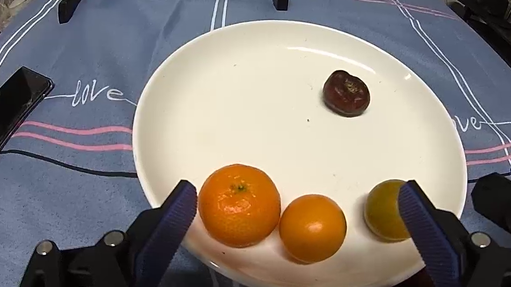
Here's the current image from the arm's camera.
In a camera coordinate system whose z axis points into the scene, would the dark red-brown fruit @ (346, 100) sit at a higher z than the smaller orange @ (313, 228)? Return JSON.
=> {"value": "yes"}
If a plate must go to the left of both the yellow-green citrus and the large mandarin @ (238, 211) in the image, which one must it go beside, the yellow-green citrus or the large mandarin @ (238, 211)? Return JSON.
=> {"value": "the large mandarin"}
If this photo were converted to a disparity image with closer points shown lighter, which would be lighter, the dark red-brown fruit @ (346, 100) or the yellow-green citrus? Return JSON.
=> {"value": "the yellow-green citrus"}
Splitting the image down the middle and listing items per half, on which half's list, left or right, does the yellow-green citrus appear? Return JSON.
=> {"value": "right"}
